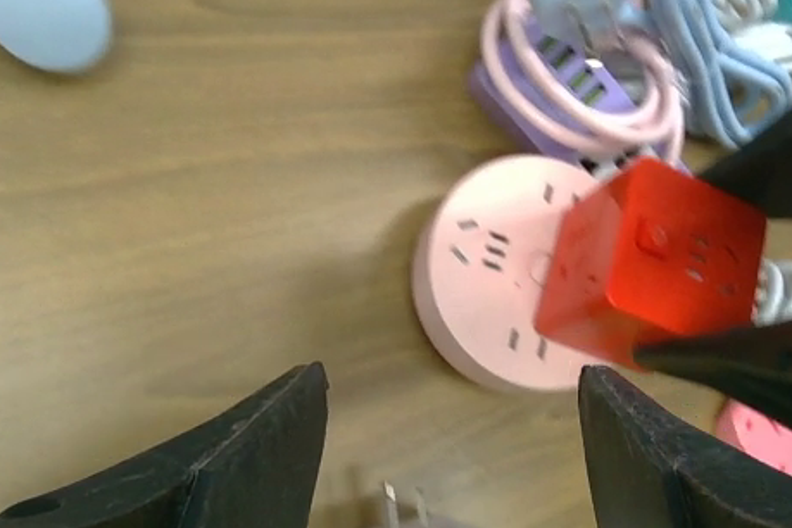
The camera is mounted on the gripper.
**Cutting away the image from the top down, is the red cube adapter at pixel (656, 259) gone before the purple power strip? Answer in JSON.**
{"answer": "no"}

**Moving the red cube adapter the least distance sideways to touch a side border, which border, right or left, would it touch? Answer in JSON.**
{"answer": "right"}

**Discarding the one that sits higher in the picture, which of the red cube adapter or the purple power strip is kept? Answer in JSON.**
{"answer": "the red cube adapter"}

